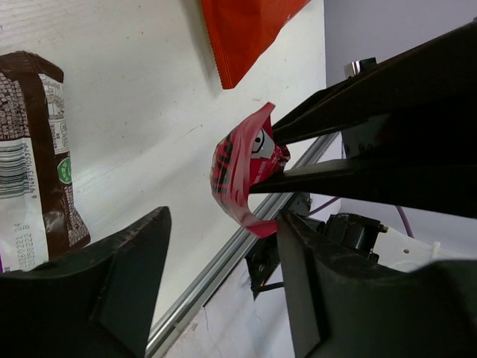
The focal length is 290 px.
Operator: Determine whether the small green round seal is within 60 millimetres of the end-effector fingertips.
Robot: no
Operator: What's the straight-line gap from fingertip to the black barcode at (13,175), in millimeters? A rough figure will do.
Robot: 111
